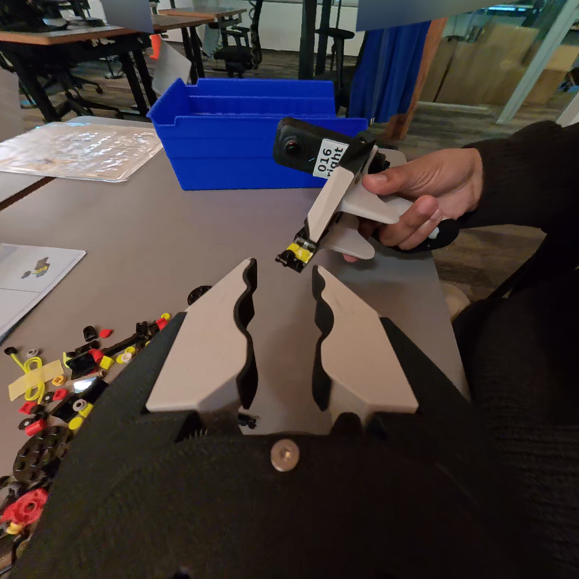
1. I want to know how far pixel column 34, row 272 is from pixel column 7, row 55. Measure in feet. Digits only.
7.9
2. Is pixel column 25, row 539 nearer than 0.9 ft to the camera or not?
Yes
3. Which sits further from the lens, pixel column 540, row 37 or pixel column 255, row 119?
pixel column 540, row 37
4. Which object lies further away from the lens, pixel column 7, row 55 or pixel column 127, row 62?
pixel column 127, row 62
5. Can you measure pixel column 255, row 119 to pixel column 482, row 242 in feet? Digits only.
5.5
